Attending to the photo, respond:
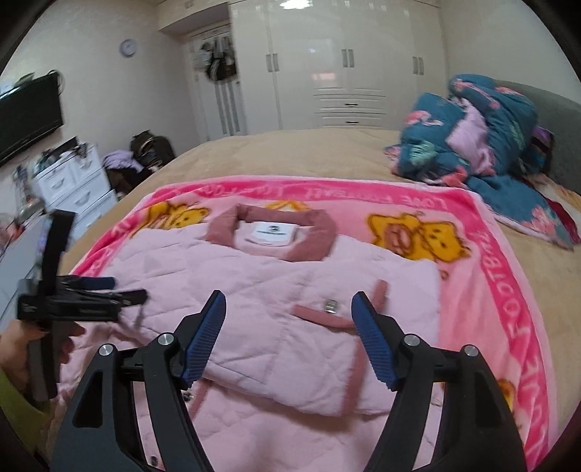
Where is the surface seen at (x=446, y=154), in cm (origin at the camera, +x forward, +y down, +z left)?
(55.5, -27.5, -51.4)

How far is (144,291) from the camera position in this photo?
0.217 meters

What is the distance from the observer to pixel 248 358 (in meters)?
0.182

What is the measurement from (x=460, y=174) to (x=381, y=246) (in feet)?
1.439

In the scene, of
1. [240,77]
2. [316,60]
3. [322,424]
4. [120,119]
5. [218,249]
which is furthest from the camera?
[240,77]

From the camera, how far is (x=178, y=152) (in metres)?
2.602

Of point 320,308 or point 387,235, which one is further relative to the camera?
point 387,235

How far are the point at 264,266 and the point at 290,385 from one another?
145mm

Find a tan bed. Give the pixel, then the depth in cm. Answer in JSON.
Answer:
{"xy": [276, 153], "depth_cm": 98.6}

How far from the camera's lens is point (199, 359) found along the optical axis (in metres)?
0.078

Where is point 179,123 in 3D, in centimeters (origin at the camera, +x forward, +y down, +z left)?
(252.6, -158.3, 151.3)

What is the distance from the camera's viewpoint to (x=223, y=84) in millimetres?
2504

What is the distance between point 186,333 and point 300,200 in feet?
1.611

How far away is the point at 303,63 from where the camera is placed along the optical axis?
181.4cm

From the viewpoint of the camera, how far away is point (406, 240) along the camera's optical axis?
38.7 centimetres

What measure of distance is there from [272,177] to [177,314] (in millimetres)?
529

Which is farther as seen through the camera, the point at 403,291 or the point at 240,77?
the point at 240,77

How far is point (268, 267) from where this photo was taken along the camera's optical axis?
26.5 centimetres
